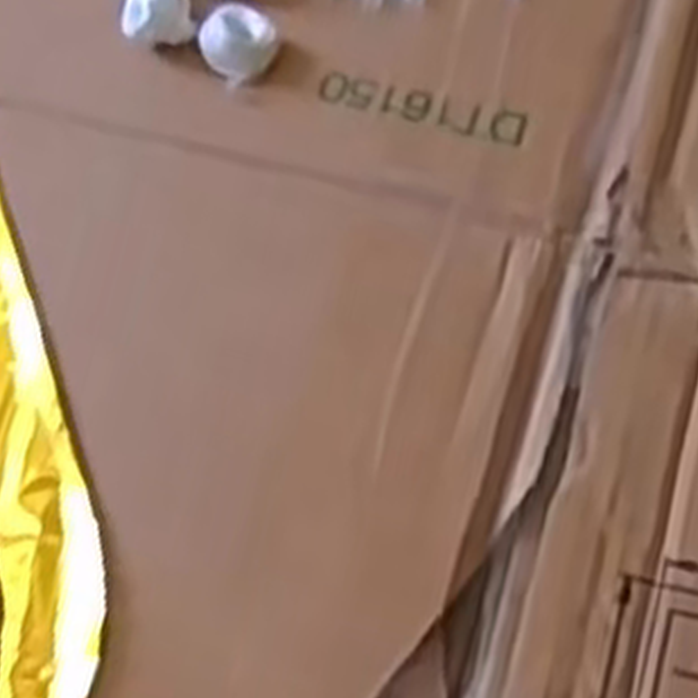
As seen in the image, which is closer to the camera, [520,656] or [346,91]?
[520,656]

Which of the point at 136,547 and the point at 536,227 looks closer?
the point at 136,547

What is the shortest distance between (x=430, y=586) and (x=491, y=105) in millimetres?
158

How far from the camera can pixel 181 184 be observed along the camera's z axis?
1.593ft

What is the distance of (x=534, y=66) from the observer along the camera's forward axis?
0.506 metres

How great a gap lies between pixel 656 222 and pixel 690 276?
21mm

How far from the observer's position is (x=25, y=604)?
40.8 cm

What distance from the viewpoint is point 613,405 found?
436 millimetres

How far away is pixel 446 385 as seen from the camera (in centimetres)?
44.1

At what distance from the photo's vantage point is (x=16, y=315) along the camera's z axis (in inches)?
18.02

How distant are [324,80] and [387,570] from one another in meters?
0.165

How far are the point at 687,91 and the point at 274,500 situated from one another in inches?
7.20

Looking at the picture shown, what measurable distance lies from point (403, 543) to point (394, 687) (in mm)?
37

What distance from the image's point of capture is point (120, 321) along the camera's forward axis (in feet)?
1.497

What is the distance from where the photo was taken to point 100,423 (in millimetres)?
437

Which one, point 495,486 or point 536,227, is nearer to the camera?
point 495,486

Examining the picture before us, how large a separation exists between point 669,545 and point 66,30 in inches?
9.78

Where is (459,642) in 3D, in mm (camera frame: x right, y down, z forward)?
(27, 71, 405)

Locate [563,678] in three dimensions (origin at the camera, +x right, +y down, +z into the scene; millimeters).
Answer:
(51, 78, 397)

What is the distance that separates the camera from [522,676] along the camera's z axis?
0.399 meters

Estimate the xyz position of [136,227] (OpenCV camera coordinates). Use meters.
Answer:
(-0.060, -0.035, 0.476)
